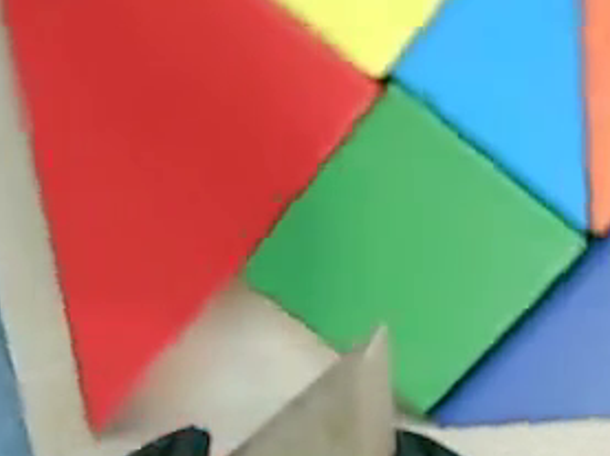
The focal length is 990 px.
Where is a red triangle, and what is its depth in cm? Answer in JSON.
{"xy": [188, 106], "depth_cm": 13.6}
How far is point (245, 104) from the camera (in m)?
0.135
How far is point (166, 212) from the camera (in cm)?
14.1
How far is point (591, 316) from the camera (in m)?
0.141
